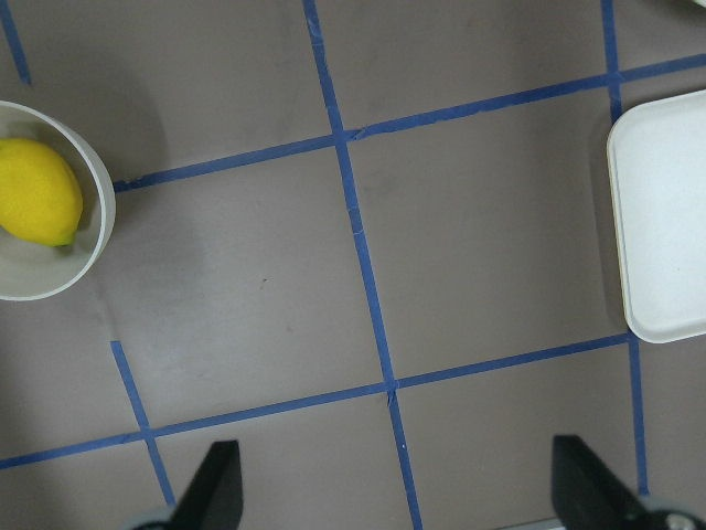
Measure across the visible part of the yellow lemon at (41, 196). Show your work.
Real size: about 7.9 cm
Edges: (41, 144), (41, 243)
Apparent size = 243 - 144 = 99 px
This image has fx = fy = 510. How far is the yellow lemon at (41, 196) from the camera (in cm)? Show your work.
Depth = focal length * real size / apparent size = 510 * 7.9 / 99 = 40.7 cm
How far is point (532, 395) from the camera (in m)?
0.50
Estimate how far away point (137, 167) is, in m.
0.44
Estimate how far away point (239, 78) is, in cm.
42.6
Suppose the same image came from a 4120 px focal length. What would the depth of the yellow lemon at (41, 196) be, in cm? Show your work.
Depth = focal length * real size / apparent size = 4120 * 7.9 / 99 = 328.8 cm
